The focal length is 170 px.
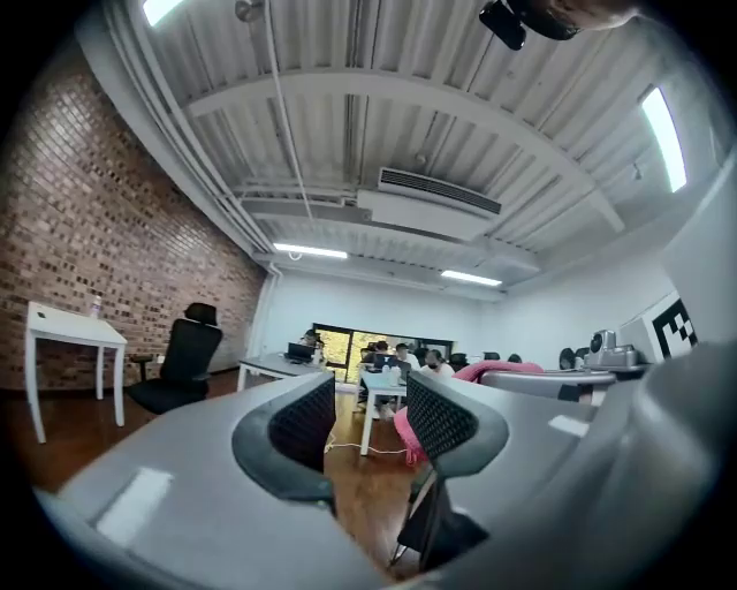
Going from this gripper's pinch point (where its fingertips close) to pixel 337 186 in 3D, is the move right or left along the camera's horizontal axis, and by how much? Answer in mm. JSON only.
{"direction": "left", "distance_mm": 410}

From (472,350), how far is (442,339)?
0.925m

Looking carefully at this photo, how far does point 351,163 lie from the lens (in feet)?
5.308

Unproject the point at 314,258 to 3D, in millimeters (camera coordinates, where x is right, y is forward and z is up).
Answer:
(-1117, 3296, 595)

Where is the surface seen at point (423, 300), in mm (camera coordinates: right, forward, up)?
(1219, 4015, -268)

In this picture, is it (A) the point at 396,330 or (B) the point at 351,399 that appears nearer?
(B) the point at 351,399

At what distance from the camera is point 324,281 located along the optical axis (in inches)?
152.31

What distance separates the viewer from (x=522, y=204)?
1.626 metres

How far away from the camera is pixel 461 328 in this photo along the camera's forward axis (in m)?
3.984

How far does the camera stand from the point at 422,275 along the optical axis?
138.28 inches

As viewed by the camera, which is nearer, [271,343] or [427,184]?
[427,184]

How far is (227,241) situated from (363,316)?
298.6cm

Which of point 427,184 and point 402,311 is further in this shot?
point 402,311

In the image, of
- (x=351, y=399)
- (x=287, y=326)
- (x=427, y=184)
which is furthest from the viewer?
(x=287, y=326)

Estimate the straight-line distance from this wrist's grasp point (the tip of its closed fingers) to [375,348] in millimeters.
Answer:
2787

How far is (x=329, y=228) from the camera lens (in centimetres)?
287.9

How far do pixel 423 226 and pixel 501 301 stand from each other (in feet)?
9.744

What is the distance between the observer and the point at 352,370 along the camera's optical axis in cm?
366.2

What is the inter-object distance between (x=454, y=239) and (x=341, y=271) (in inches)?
80.47

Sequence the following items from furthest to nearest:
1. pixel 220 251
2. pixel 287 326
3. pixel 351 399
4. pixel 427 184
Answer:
1. pixel 287 326
2. pixel 351 399
3. pixel 220 251
4. pixel 427 184

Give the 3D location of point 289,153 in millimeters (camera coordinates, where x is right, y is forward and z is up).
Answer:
(-895, 1507, 1474)

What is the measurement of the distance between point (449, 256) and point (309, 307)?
3.149m

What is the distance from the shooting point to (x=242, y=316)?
3005 mm

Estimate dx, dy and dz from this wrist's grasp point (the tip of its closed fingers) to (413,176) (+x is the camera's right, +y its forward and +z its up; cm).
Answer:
(38.5, 132.3, 109.9)

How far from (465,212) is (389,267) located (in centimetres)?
203.2

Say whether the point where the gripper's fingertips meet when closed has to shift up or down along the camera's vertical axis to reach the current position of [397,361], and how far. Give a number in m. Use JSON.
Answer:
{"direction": "down", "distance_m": 0.889}

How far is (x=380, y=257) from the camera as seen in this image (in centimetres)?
370.4
